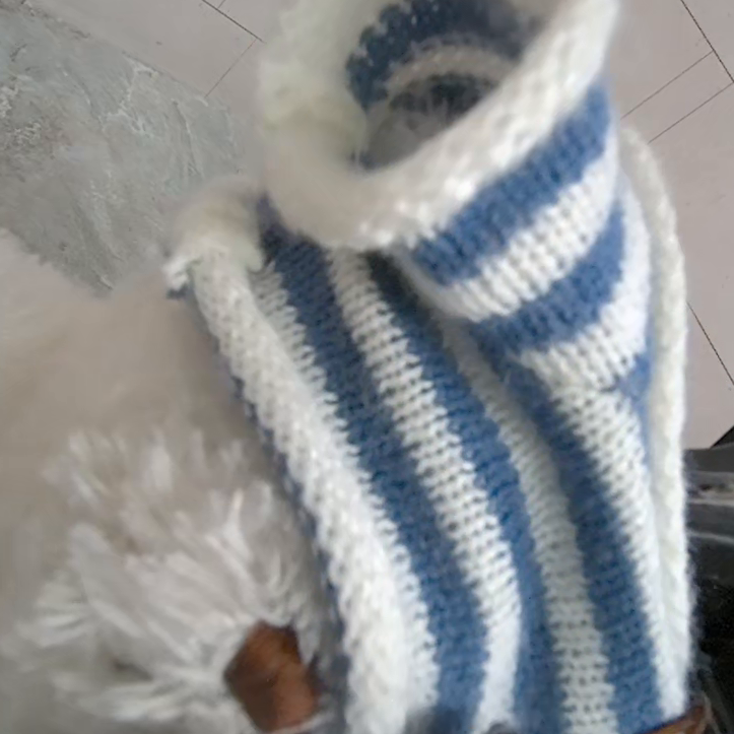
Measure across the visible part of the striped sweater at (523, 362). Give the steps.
Physical size: about 5.7 cm
Endpoints: (254, 420), (684, 328)
Apparent size = sqrt((684 - 254)^2 + (420 - 328)^2) = 440 px
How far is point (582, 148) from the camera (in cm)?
6.8
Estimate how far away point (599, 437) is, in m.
0.086
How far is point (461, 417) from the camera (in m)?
0.082
